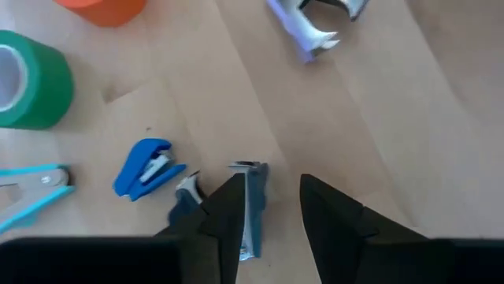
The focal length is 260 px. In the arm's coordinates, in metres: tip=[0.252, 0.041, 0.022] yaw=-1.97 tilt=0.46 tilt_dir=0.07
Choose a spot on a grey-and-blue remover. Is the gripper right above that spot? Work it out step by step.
Grey-and-blue remover: pixel (251, 207)
Spot straight below the gripper: (283, 176)
Offset right in the picture ≈ -0.015 m
Offset up in the picture ≈ -0.014 m
Picture right, in the arm's axes = (cos(yaw), sin(yaw)) = (cos(-1.97), sin(-1.97)) = (-0.389, -0.921)
Picture up, in the arm's axes = (-sin(yaw), cos(yaw)) = (0.921, -0.389)
Move = offset right · picture right + offset up · picture up = -0.015 · (-0.389, -0.921) + (-0.014) · (0.921, -0.389) = (-0.007, 0.019) m
Goal = tip + move = (0.252, 0.041) + (-0.007, 0.019) = (0.245, 0.060) m
Distance to move = √((-0.007)² + 0.019²) = 0.02025 m
Lined up (within 0.02 m)? 0.02025 ≥ 0.02, so no
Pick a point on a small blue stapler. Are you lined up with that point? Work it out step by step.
Small blue stapler: pixel (146, 167)
Spot straight below the gripper: (283, 176)
Offset right in the picture ≈ -0.078 m
Offset up in the picture ≈ 0.005 m
Picture right, in the arm's axes = (cos(yaw), sin(yaw)) = (cos(-1.97), sin(-1.97)) = (-0.389, -0.921)
Picture up, in the arm's axes = (-sin(yaw), cos(yaw)) = (0.921, -0.389)
Move = offset right · picture right + offset up · picture up = -0.078 · (-0.389, -0.921) + 0.005 · (0.921, -0.389) = (0.035, 0.070) m
Goal = tip + move = (0.252, 0.041) + (0.035, 0.070) = (0.287, 0.111) m
Distance to move = √(0.035² + 0.070²) = 0.078 m
Lined up (within 0.02 m)? 0.078 ≥ 0.02, so no
